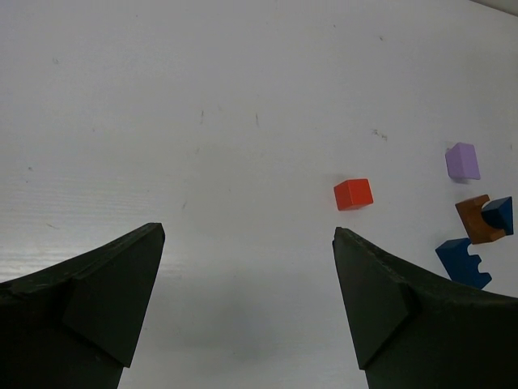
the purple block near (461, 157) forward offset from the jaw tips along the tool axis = 23.8 centimeters
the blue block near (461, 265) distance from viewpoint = 38.2 centimeters
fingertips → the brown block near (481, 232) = 40.6 centimeters
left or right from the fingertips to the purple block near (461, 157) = right
